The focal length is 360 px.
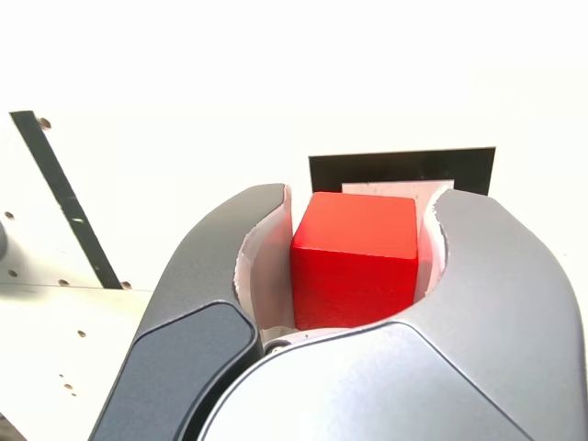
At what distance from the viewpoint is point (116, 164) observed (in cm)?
23.4

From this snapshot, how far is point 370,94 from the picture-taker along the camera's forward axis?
0.181 metres

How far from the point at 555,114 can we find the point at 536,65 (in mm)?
26

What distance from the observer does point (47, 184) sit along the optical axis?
0.254 m

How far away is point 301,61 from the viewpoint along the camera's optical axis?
17.9 cm

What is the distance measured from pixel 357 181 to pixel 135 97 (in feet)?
0.451

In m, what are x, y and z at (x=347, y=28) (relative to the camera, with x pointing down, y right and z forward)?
(-0.090, 0.027, 0.168)

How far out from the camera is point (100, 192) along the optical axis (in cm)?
24.9

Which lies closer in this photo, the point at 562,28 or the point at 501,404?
the point at 501,404

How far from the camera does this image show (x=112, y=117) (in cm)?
21.6

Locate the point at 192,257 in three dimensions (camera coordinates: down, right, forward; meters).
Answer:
(0.009, -0.024, 0.086)

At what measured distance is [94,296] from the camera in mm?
313

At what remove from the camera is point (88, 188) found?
24.9 cm

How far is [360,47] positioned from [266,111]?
0.058m

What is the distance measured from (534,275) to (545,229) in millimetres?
162

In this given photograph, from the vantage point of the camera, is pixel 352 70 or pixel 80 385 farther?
pixel 80 385

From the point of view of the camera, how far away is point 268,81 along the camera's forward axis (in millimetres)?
187

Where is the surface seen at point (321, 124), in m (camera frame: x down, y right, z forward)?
(-0.052, 0.016, 0.194)

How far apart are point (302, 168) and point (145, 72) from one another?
10.2 centimetres

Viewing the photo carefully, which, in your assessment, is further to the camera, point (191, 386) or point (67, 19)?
point (67, 19)

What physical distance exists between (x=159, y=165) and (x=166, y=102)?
4.2 cm

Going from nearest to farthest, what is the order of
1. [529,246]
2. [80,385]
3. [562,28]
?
[529,246] < [562,28] < [80,385]

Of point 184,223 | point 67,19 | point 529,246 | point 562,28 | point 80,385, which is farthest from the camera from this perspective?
point 80,385
